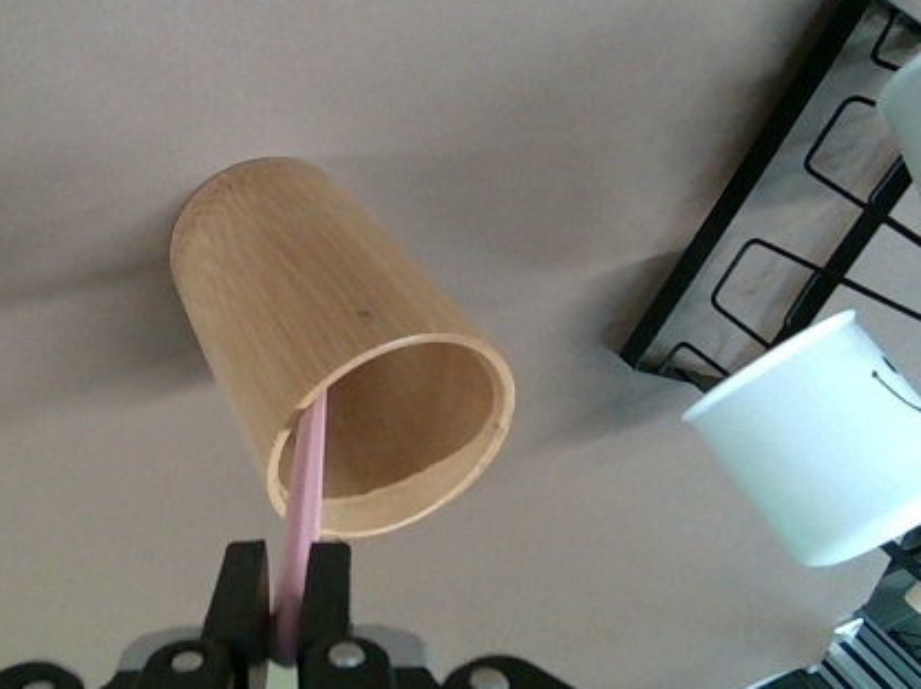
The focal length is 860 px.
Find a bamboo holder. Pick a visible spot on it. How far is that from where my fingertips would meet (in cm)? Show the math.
Where the fingertips would meet: pixel (288, 584), depth ≈ 16.4 cm
Bamboo holder: pixel (308, 303), depth ≈ 25.7 cm
Ahead = object depth - fingertip depth = 25.7 - 16.4 = 9.3 cm
Right of the fingertips ≈ 0.0 cm
Down from the fingertips ≈ -5.1 cm
Straight-line distance = sqrt(ahead^2 + right^2 + down^2) = sqrt(9.3^2 + 0.0^2 + (-5.1)^2) = 10.6 cm
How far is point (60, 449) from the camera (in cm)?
36.7
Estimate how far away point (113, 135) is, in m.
0.305
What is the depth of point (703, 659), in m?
0.773
